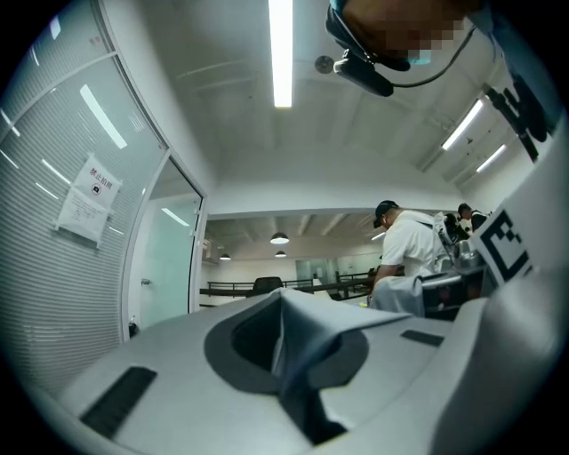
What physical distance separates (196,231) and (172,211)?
486mm

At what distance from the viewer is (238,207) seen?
205.5cm

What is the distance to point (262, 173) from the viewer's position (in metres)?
2.34

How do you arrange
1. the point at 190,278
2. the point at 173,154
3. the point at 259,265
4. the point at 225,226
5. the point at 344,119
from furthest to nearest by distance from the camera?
the point at 259,265
the point at 225,226
the point at 344,119
the point at 190,278
the point at 173,154

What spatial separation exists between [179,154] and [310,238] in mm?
6674

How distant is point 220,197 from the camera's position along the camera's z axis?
213.2 cm

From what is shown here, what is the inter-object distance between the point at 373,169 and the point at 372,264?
648.1 cm

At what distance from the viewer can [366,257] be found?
22.974 ft

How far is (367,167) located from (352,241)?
5.53m

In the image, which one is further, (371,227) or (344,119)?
(371,227)

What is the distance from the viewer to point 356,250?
6.94 meters

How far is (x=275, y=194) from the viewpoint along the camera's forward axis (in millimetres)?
2163

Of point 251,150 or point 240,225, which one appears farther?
point 240,225

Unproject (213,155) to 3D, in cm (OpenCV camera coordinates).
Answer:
(-125.1, -130.5, 209.1)

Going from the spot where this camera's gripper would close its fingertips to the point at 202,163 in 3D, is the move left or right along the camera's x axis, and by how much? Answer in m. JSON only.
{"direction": "left", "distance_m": 1.239}

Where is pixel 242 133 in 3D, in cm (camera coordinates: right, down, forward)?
(-78.7, -180.5, 221.7)

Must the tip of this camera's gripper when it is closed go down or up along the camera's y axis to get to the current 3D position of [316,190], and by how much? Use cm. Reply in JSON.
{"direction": "up", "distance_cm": 67.7}

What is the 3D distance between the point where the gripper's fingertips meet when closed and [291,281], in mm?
6918

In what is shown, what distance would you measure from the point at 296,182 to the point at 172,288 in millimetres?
2351

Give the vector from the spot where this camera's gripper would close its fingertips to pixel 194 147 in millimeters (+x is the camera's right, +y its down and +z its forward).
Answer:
(-1238, -1152, 1385)

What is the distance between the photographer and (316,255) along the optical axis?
6.76 metres

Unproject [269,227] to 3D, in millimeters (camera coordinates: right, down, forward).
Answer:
(-647, 1, 6472)

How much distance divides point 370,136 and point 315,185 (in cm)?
187.9

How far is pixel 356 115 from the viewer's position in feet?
6.40

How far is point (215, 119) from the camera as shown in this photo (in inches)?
73.03

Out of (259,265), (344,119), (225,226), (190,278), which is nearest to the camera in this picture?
(190,278)

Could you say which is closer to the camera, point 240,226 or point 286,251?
point 240,226
